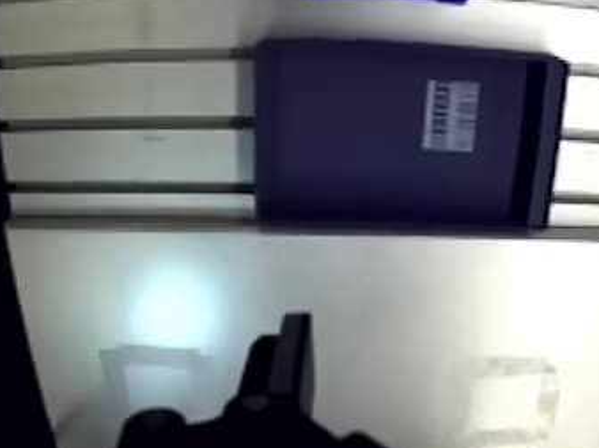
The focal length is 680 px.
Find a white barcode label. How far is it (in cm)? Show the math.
Position in the image: (452, 96)
Opposite edges: (448, 151), (454, 82)
Size in the image = sqrt((454 - 448)**2 + (151 - 82)**2) = 69 px
Real size ~ 4.9 cm
Depth = focal length * real size / size in the image = 680 * 4.9 / 69 = 48.3 cm
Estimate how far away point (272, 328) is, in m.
0.533
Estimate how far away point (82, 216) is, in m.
0.501
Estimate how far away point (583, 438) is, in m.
0.589
